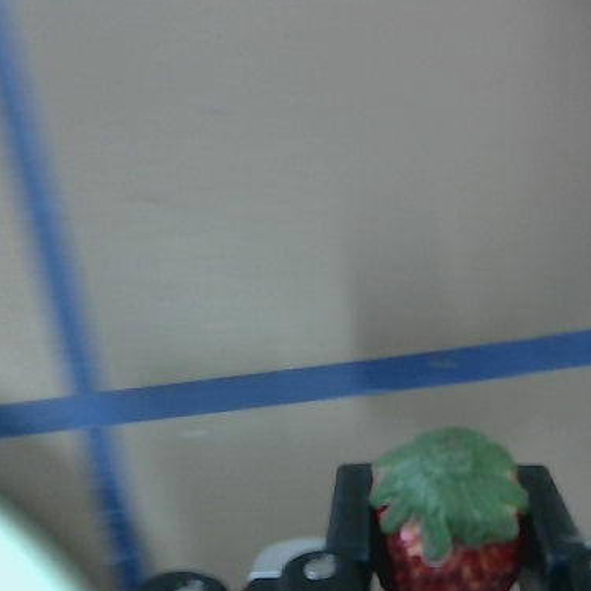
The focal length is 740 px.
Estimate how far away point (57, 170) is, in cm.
19.7
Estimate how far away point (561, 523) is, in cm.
12.9
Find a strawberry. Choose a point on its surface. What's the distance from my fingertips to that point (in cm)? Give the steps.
Where the fingertips would meet: at (444, 512), depth ≈ 15.9 cm
Strawberry: at (447, 499), depth ≈ 13.2 cm
Ahead = object depth − fingertip depth = 13.2 − 15.9 = -2.7 cm
Right of the fingertips ≈ -0.1 cm
Down from the fingertips ≈ -0.9 cm
Total distance = √(ahead² + right² + down²) = √((-2.7)² + (-0.1)² + (-0.9)²) = 2.8 cm
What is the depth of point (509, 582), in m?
0.13
